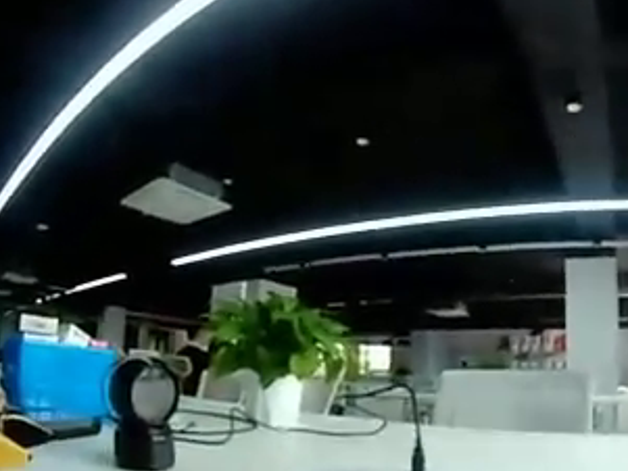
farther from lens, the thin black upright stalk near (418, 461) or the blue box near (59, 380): blue box
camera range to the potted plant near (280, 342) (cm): 95.5
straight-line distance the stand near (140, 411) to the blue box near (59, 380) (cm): 35.1
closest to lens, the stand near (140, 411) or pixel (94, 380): stand near (140, 411)
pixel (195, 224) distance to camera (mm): 5204
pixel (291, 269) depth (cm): 562.6
